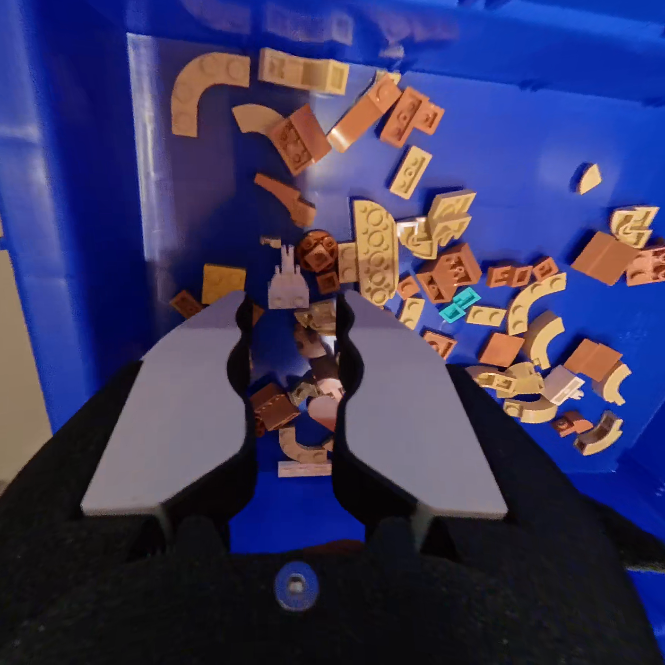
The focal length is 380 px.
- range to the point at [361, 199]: 14 centimeters
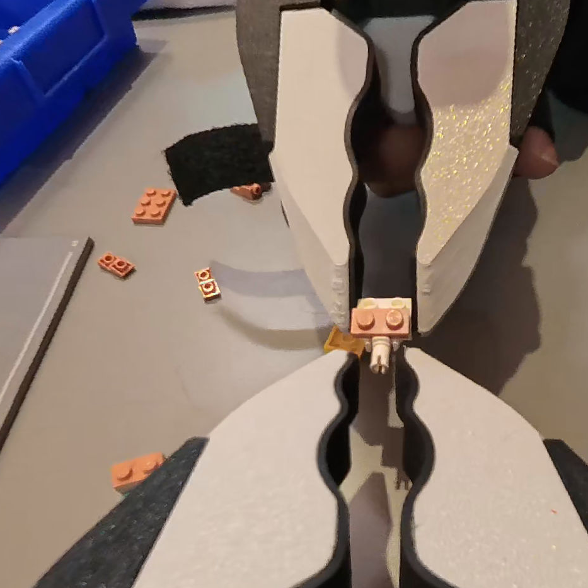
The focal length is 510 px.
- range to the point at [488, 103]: 14 centimeters
